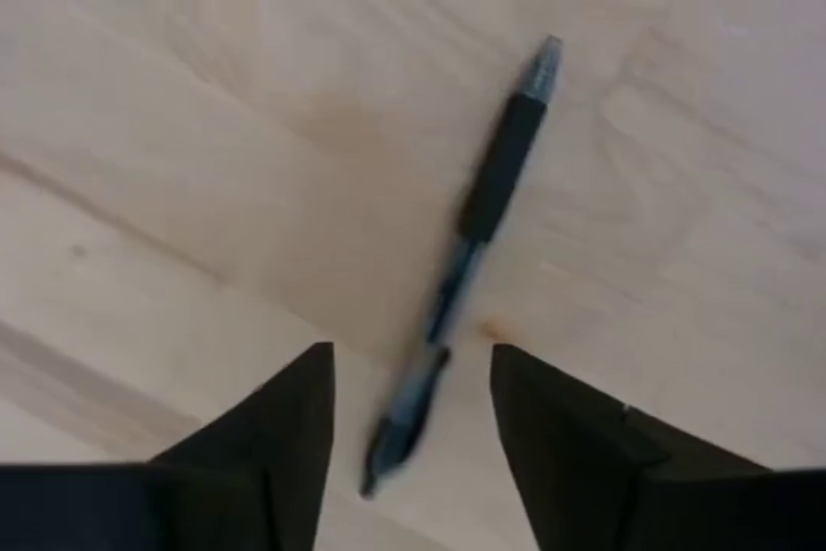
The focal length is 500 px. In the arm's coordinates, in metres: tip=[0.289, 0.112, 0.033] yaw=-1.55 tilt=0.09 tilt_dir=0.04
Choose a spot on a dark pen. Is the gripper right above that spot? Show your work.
Dark pen: at (461, 265)
Where the gripper would land: (395, 287)
Error right in the image ≈ 0.022 m
Error up in the image ≈ 0.008 m
Image right, in the arm's axes = (cos(yaw), sin(yaw)) = (cos(-1.55), sin(-1.55)) = (0.021, -1.000)
Image up, in the arm's axes = (-sin(yaw), cos(yaw)) = (1.000, 0.021)
Move = error right × image right + error up × image up = 0.022 × (0.021, -1.000) + 0.008 × (1.000, 0.021) = (0.008, -0.022) m
Goal = tip + move = (0.289, 0.112) + (0.008, -0.022) = (0.297, 0.090) m
Distance to move = √(0.008² + (-0.022)²) = 0.023 m
Lined up (within 0.02 m)? 0.023 ≥ 0.02, so no
